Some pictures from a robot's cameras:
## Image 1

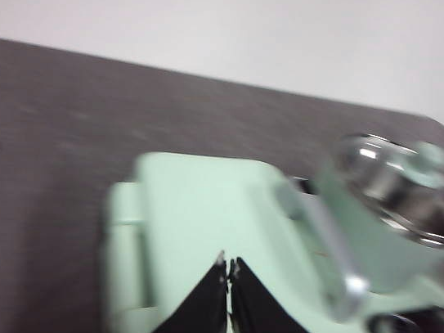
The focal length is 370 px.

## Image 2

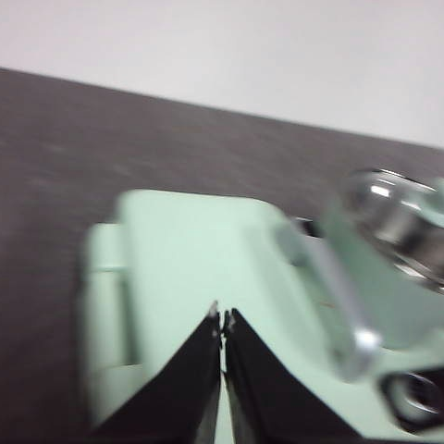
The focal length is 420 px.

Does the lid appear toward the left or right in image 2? right
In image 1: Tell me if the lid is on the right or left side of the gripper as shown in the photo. right
